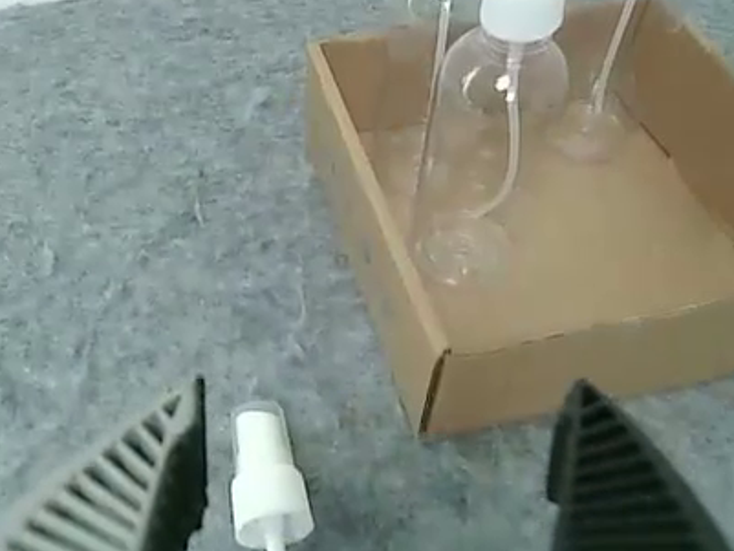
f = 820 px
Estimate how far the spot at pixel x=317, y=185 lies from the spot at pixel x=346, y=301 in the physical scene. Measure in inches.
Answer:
2.6
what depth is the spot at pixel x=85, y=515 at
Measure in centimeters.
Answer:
9.3
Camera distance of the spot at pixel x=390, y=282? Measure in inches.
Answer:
11.6
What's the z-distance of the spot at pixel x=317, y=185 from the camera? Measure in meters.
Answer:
0.378
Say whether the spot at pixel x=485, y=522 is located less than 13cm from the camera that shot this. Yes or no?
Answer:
no
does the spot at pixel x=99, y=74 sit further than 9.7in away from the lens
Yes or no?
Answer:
yes
